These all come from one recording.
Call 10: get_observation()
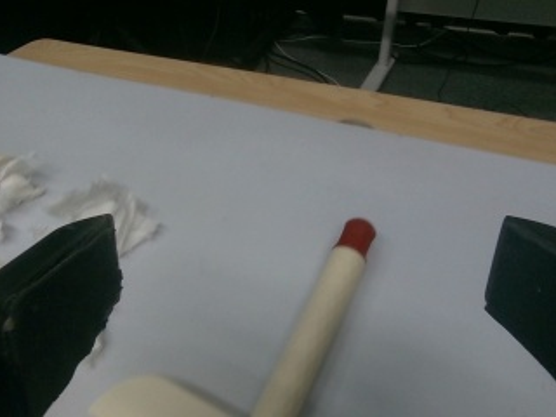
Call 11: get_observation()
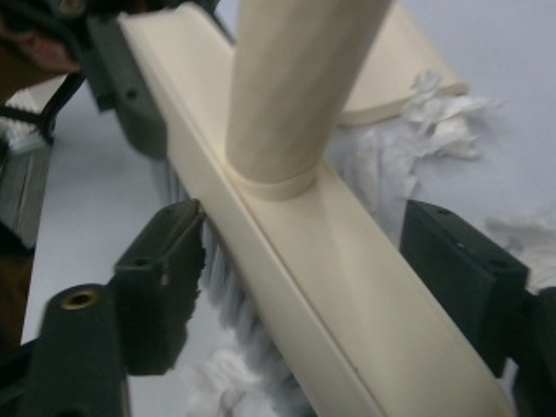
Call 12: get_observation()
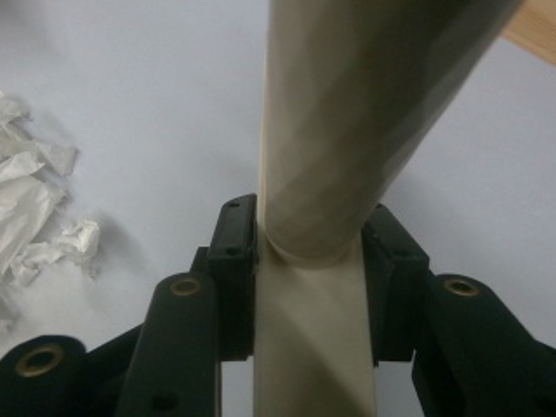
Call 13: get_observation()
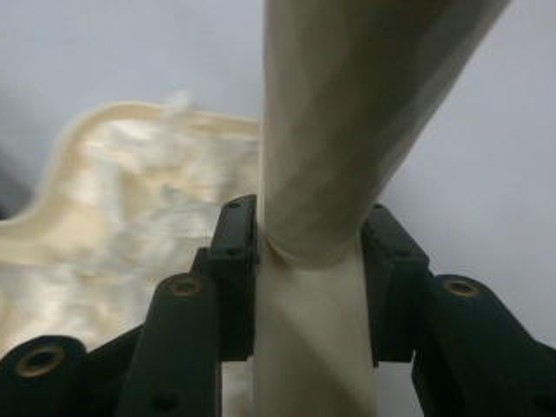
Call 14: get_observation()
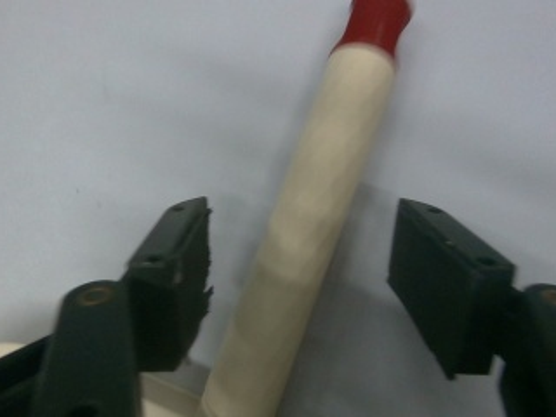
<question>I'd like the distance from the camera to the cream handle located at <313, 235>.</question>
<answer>0.113 m</answer>
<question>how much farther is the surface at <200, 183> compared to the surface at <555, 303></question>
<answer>0.068 m</answer>
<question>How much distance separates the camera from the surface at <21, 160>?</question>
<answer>0.138 m</answer>
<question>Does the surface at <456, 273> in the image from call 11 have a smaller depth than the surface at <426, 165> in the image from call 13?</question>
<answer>Yes</answer>
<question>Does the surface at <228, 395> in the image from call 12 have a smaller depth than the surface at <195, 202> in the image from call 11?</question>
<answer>No</answer>
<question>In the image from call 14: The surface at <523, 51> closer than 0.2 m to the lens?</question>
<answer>Yes</answer>
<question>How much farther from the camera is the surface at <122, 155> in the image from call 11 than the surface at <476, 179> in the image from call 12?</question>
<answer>0.107 m</answer>
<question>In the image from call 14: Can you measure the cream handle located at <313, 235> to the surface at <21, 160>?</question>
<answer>0.113 m</answer>
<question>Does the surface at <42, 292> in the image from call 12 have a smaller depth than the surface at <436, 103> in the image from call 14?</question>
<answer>No</answer>
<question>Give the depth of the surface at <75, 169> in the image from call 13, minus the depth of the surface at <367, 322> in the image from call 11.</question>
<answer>0.110 m</answer>
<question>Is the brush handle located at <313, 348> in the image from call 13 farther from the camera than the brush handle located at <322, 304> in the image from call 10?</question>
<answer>No</answer>
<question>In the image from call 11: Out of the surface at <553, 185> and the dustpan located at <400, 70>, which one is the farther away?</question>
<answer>The dustpan located at <400, 70></answer>
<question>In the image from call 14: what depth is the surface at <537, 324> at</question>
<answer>0.062 m</answer>
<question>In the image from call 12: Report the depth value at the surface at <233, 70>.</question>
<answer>0.232 m</answer>
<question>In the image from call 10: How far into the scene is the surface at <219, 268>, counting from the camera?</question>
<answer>0.260 m</answer>
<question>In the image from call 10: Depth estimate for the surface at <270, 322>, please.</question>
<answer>0.232 m</answer>
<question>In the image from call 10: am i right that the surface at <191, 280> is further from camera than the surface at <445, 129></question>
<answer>No</answer>
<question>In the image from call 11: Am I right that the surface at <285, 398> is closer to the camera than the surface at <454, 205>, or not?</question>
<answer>Yes</answer>
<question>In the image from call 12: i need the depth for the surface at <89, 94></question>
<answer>0.221 m</answer>
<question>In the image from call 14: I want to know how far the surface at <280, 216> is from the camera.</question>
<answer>0.116 m</answer>
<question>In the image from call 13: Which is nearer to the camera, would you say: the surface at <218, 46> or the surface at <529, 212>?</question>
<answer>The surface at <529, 212></answer>
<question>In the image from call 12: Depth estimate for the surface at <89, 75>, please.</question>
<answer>0.227 m</answer>
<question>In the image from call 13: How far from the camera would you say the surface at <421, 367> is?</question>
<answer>0.072 m</answer>
